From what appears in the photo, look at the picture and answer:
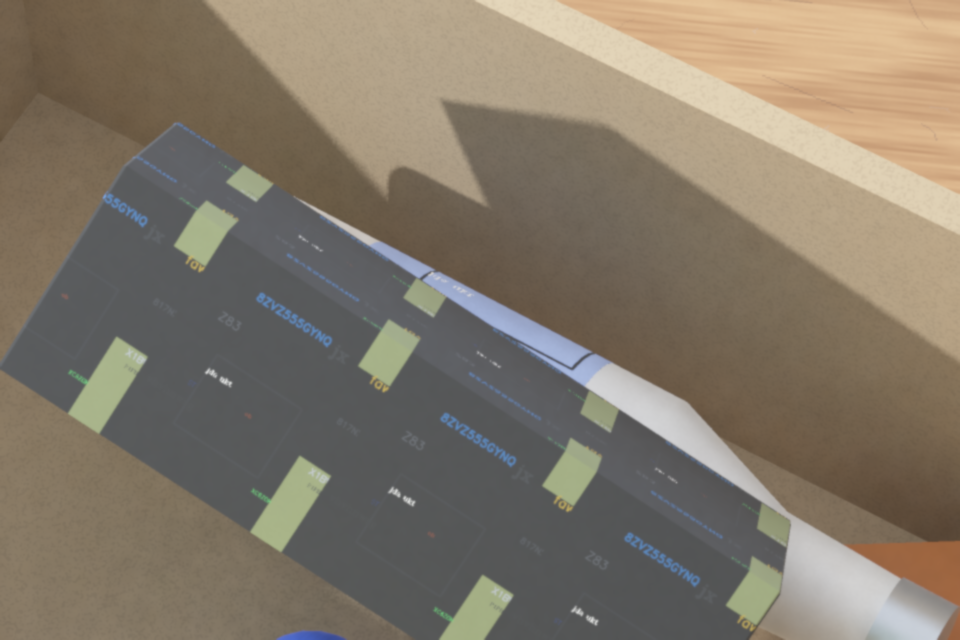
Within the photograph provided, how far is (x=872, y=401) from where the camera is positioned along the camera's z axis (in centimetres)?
113.7

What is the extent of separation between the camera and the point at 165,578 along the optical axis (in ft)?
3.870

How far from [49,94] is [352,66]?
152mm

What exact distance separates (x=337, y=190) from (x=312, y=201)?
1.7 centimetres

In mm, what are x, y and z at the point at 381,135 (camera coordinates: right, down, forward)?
(-28, -53, 1167)

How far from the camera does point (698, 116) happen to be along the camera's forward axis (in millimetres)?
1066

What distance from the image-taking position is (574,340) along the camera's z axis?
1204mm

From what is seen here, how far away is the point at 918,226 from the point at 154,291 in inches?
7.86

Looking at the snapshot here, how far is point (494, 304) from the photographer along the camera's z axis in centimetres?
112.6

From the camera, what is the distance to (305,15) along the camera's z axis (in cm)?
113.5

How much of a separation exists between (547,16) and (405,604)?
16.5 centimetres

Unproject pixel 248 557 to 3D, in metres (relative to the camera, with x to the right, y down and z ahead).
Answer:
(-0.068, 0.070, 1.183)

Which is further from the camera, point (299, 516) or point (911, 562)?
point (911, 562)

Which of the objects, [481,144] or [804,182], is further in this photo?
[481,144]

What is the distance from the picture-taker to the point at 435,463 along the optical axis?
1020 millimetres

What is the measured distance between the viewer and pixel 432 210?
3.893 feet

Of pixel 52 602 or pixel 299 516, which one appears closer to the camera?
pixel 299 516

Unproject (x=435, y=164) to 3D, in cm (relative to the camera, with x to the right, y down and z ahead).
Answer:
(-1.3, -4.5, 116.3)

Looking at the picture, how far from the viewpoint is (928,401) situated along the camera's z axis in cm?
112.1

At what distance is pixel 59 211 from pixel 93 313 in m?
0.224

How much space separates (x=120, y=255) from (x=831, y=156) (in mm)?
188
